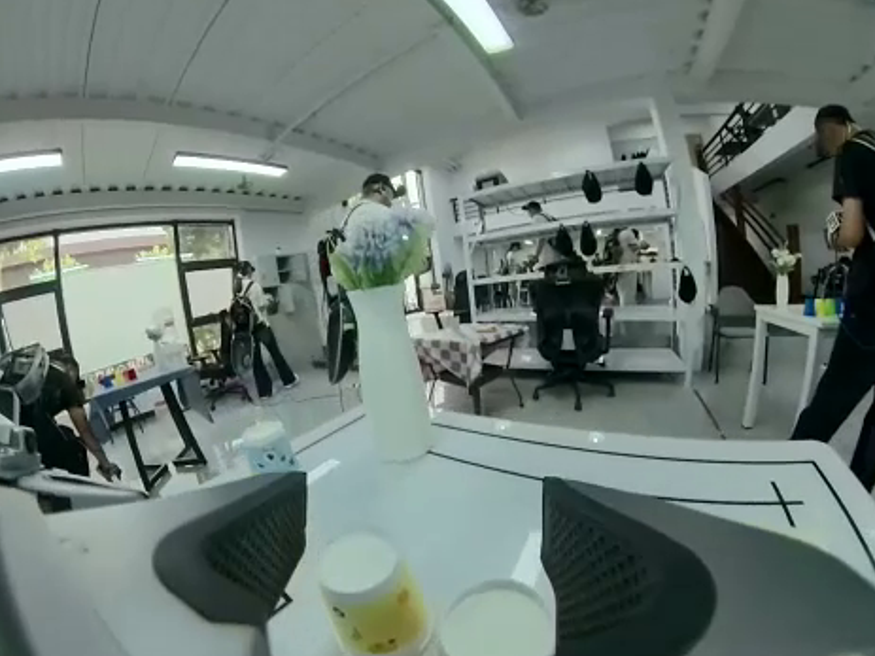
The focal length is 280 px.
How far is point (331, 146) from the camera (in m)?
2.946
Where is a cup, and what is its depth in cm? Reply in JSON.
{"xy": [371, 594], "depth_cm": 12.3}
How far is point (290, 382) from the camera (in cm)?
350.7
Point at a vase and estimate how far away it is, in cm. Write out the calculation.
Position in the image: (392, 382)
Opposite edges: (362, 379), (417, 368)
Span in pixels = √((417 - 362)² + (379 - 368)²) = 56 px
Real span ≈ 7.8 cm
Distance from the camera = focal length · real span / span in pixels = 280 · 7.8 / 56 = 39.0 cm
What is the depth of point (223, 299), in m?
4.013
